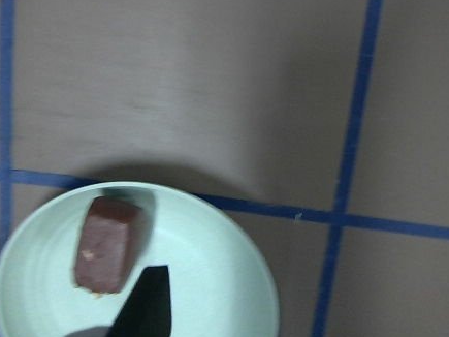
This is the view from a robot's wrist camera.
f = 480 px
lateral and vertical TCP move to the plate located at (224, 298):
5.1 cm left, 10.8 cm down
